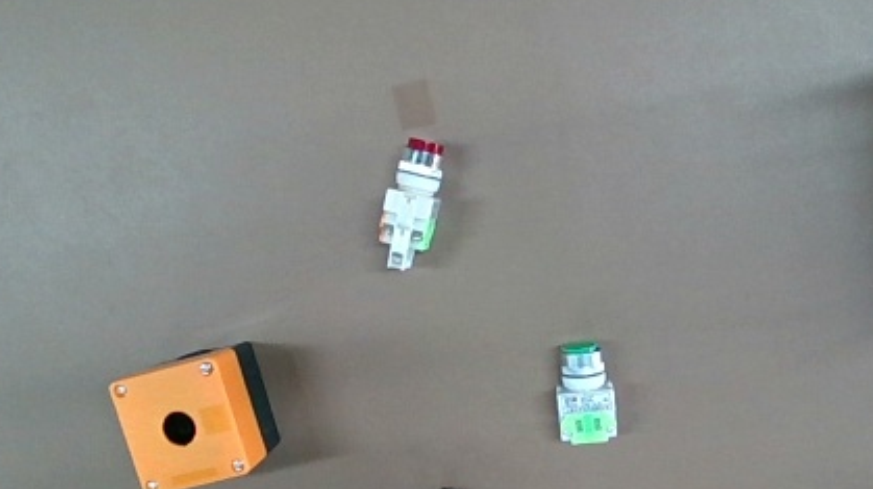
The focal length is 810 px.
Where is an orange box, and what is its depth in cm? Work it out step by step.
Position in the image: (194, 415)
Edges: (128, 441), (268, 400)
Size in the image = sqrt((268 - 128)^2 + (441 - 400)^2) = 146 px
Physical size ≈ 8.9 cm
Distance from the camera = focal length * physical size / size in the image = 810 * 8.9 / 146 = 49.4 cm
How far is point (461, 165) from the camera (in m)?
0.534
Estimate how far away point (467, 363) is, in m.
0.553
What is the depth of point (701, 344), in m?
0.545
